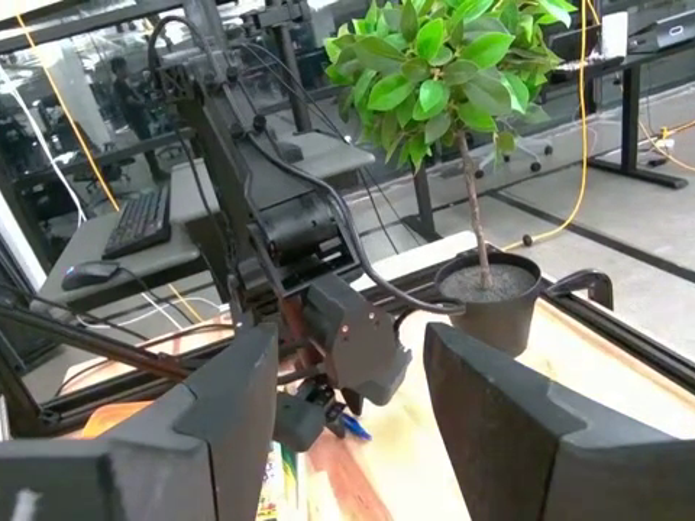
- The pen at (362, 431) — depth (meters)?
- Maybe 0.52 meters.
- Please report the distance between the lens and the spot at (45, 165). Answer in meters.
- The camera is 3.36 meters from the spot at (45, 165).
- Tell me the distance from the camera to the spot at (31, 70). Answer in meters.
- Around 3.18 meters.
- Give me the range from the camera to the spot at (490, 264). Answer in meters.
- Roughly 0.63 meters from the viewpoint.
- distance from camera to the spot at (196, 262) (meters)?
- I'd say 1.00 meters.
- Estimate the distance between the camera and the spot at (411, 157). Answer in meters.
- Depth: 0.47 meters.
